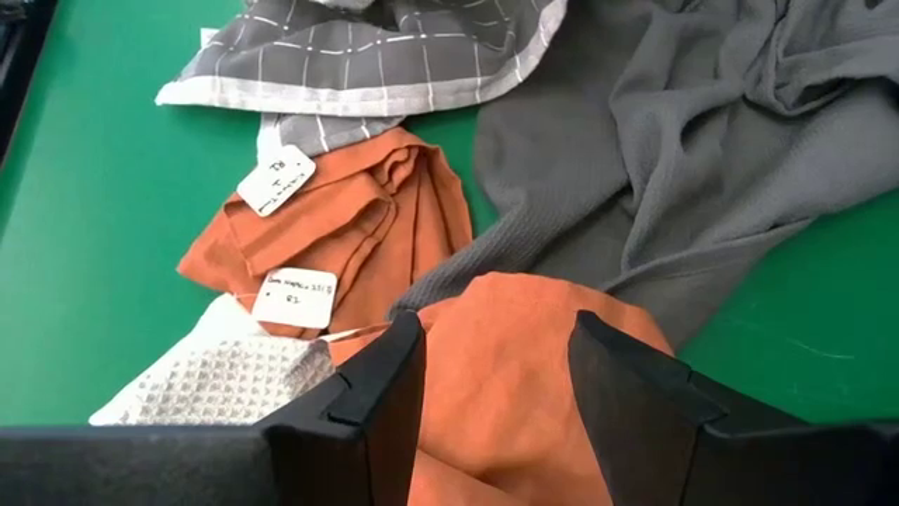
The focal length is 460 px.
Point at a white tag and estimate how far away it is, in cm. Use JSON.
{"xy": [295, 300], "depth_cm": 28.4}
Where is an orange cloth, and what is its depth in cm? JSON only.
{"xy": [372, 224], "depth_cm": 29.7}
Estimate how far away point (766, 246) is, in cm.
24.4
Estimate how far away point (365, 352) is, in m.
0.082
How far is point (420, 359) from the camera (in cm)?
9.0
